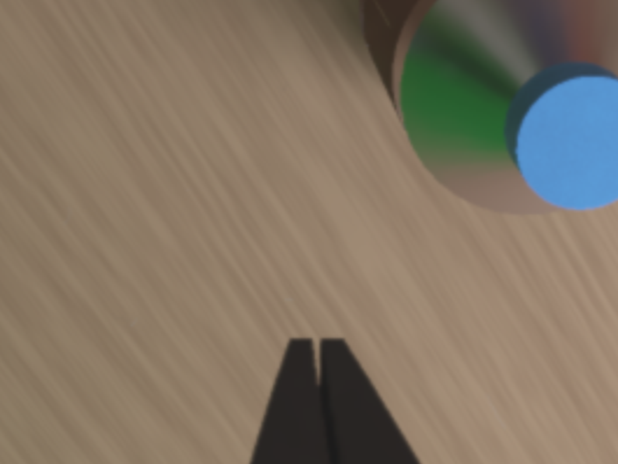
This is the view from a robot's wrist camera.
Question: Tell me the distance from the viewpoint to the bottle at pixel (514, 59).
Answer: 27.8 centimeters

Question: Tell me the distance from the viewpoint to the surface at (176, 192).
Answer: 42.0 centimeters

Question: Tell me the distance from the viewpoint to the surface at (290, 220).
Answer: 42.6 centimeters

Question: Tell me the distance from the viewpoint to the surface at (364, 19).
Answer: 38.1 centimeters

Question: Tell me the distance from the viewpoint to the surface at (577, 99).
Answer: 25.9 centimeters

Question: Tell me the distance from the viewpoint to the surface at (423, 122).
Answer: 30.0 centimeters

